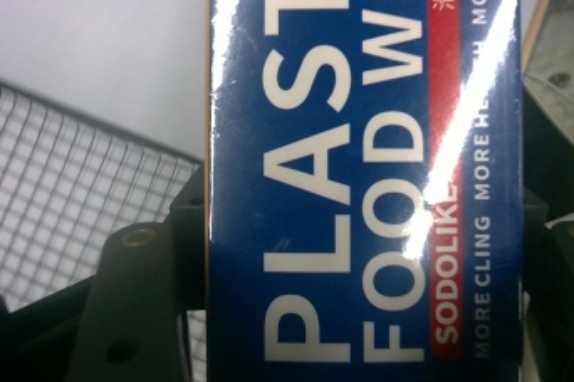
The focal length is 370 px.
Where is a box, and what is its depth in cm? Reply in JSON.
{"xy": [365, 250], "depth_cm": 6.9}
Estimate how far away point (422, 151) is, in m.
0.07
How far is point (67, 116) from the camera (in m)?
0.27
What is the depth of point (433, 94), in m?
0.07
